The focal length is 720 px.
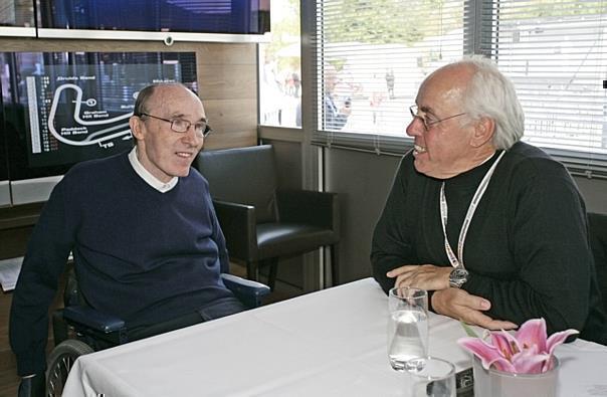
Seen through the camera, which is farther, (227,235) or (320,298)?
(227,235)

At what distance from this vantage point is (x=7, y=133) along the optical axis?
3379mm

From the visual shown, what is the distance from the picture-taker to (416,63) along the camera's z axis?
3.65m

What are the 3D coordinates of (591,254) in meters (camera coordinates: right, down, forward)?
(0.74, 0.15, 1.86)

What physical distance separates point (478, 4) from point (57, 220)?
2123mm

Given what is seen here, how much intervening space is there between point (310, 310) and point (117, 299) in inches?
29.3

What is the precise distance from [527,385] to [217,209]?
2.75 m

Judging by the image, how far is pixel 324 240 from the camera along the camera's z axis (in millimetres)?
3893

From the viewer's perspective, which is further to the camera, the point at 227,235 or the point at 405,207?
the point at 227,235

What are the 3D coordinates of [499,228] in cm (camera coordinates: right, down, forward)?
(50, 8, 185)

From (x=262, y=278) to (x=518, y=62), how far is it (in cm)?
227

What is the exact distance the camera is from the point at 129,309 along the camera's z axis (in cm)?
227

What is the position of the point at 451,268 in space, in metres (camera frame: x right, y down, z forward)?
(0.38, 0.18, 1.84)

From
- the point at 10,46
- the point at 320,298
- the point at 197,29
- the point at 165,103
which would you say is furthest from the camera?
the point at 197,29

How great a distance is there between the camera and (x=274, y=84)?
4.59 metres

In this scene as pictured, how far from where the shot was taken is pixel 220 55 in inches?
169

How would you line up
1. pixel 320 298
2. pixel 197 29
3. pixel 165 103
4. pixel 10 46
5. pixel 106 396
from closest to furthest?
pixel 106 396 < pixel 320 298 < pixel 165 103 < pixel 10 46 < pixel 197 29

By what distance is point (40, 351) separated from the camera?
223 cm

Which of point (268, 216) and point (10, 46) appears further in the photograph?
point (268, 216)

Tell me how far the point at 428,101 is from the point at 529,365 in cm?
100

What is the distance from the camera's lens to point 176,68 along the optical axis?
401 centimetres

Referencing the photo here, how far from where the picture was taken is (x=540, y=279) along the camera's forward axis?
170 centimetres

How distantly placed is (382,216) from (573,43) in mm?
1358
